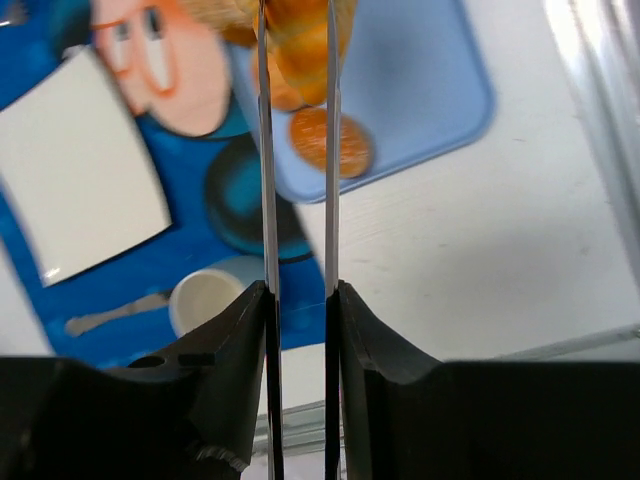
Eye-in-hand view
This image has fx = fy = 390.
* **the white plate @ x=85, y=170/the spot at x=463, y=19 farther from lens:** the white plate @ x=85, y=170
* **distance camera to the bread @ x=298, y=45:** 20.4 cm
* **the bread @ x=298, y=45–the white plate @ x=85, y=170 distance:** 36.5 cm
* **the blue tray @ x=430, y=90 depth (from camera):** 35.8 cm
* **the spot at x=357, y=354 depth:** 8.0 cm
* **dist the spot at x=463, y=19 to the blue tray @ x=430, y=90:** 6.3 cm
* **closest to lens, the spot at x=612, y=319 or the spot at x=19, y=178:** the spot at x=612, y=319
